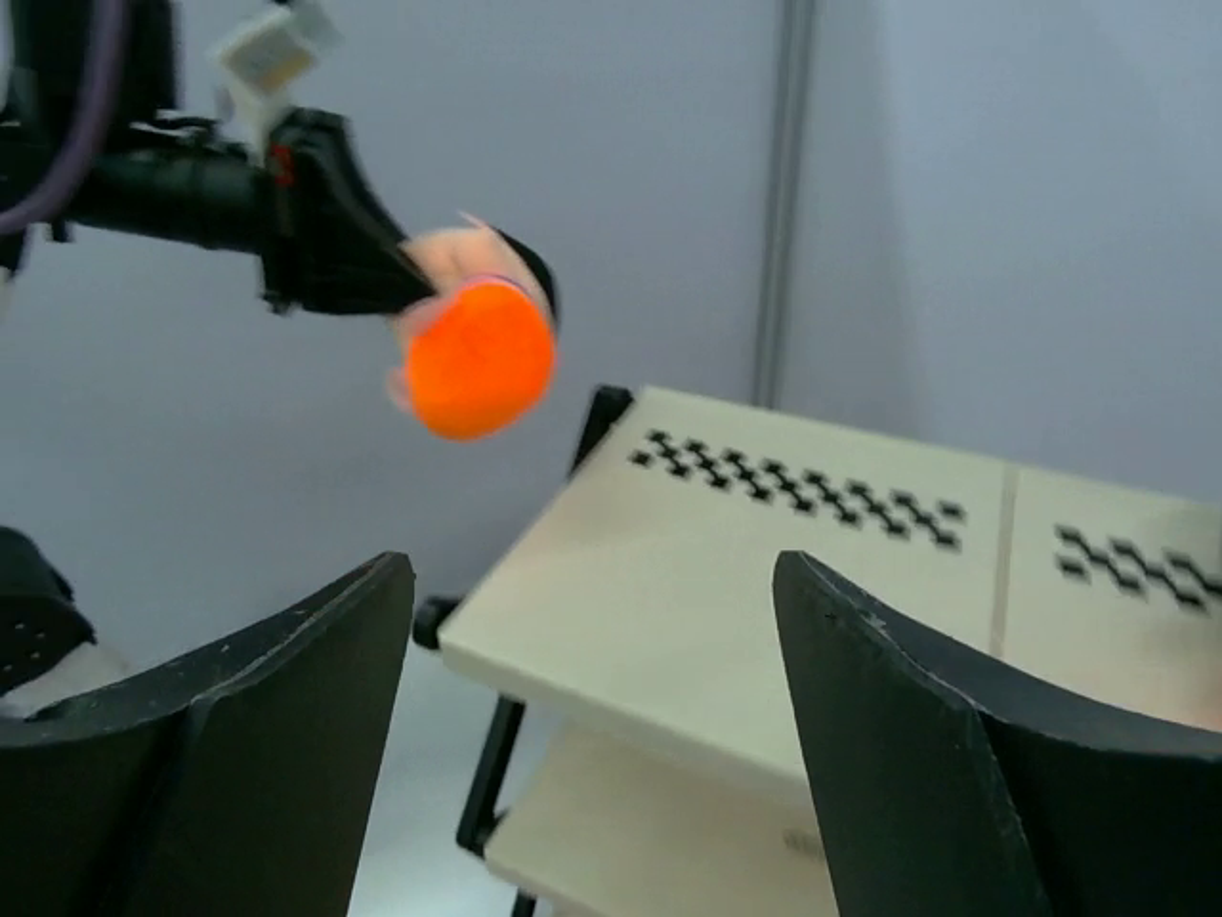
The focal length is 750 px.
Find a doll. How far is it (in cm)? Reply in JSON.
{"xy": [478, 342], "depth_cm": 40.7}
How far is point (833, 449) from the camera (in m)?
0.441
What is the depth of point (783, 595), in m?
0.145
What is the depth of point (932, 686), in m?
0.083
